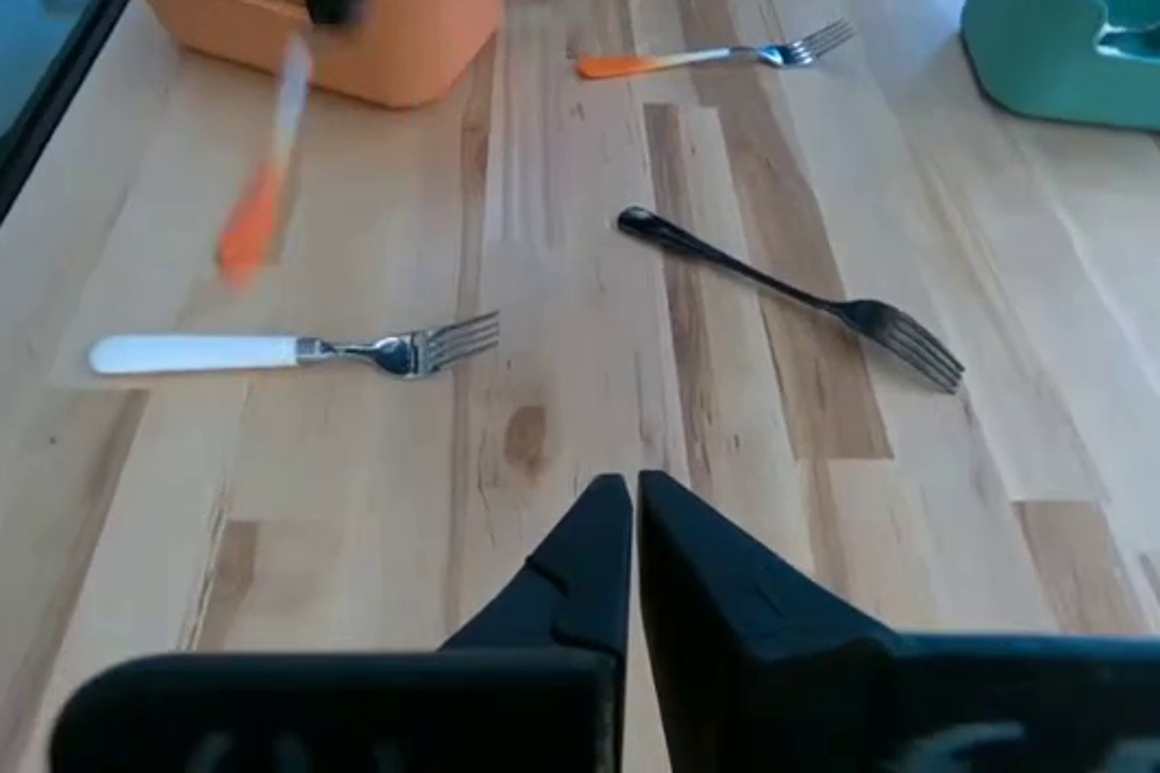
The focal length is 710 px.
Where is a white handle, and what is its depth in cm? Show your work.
Location: (122, 351)
Endpoints: (90, 354), (294, 354)
Span in pixels = 294 - 90 = 204 px
Actual span ≈ 8.4 cm
Depth = focal length × actual span / span in pixels = 710 × 8.4 / 204 = 29.2 cm
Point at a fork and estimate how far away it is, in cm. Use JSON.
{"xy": [878, 318], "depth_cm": 32.0}
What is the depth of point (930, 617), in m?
0.260
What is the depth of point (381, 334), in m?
0.312
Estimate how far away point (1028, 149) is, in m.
0.413
